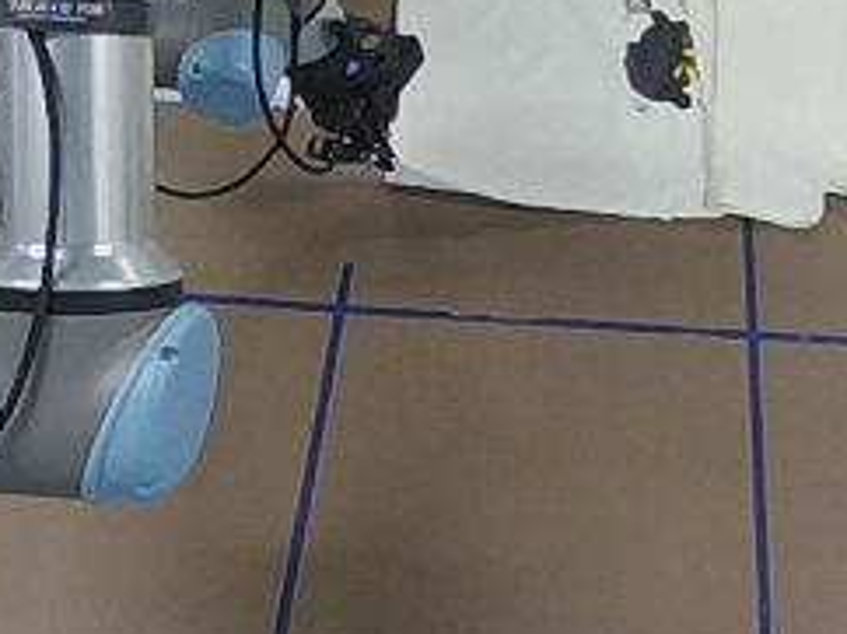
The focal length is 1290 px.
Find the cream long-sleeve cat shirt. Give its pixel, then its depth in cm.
(596, 64), 145.3 cm
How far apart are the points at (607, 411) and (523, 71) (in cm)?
47.2
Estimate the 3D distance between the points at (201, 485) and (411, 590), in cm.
21.7
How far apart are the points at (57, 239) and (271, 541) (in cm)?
47.8
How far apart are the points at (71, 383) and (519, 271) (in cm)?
64.4
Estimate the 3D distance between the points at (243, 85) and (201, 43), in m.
0.051
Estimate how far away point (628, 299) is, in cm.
126.4
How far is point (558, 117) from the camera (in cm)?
142.0
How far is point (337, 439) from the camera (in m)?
1.170
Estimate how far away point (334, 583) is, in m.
1.090
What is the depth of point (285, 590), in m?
1.086
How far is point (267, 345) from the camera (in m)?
1.231
